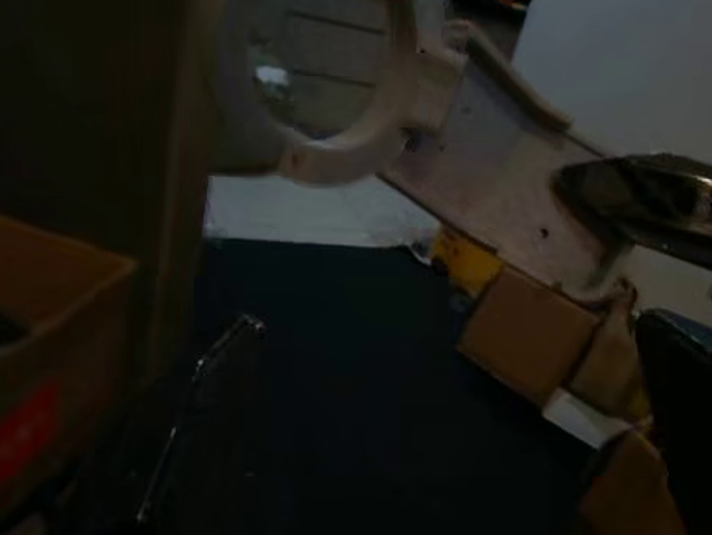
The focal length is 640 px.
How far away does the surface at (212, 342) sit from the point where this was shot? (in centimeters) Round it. Estimated at 9 centimeters.
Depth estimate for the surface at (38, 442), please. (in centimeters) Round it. The depth is 60 centimeters.
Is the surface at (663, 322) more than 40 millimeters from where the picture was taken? yes
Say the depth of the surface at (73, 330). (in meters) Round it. It's roughly 0.60 meters from the lens.
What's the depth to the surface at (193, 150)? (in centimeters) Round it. Roughly 87 centimeters.
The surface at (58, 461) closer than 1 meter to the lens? yes
